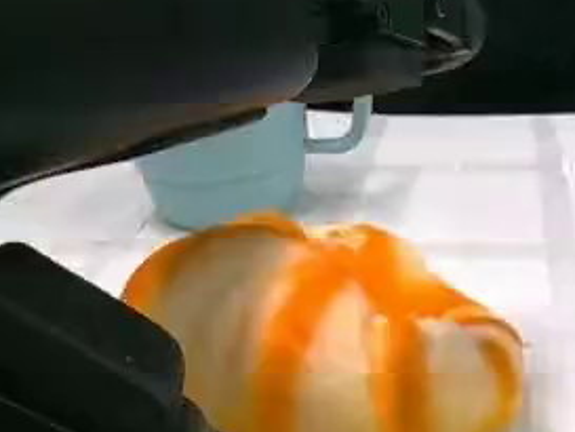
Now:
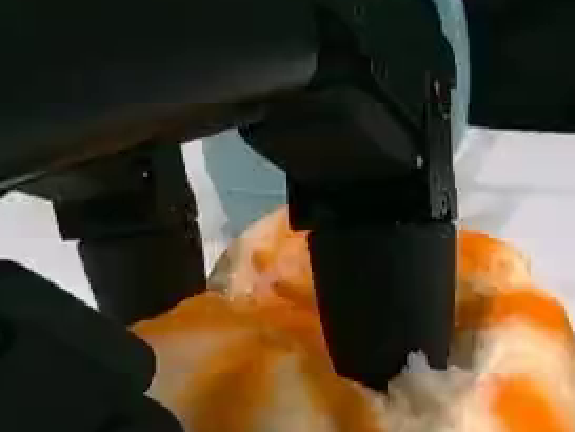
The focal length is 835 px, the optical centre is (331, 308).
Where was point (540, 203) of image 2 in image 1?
[436, 178]
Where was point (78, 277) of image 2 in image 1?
hidden
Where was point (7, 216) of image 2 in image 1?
out of view
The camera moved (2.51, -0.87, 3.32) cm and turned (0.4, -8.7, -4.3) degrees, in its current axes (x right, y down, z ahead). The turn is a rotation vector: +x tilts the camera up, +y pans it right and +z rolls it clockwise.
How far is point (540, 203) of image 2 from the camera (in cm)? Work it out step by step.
Match in image 1: (436, 178)
Lens distortion: small
Without the rotation = (436, 178) rotated by (-0.4, 8.7, 4.3) degrees = (578, 193)
Disparity in x = 578 - 540 = 38 px
Pixels from centre = 578 - 331 = 247 px
Depth = (focal length * move right - pixels from centre * move ahead) / disparity = (835 * 2.51 - 247 * 3.32) / 38 = (2095.85 - 820.04) / 38 = 1275.81 / 38 = 33.6 cm
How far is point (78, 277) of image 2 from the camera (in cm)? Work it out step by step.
Match in image 1: hidden, so can't triangulate
Depth by eye ~ 31.1 cm
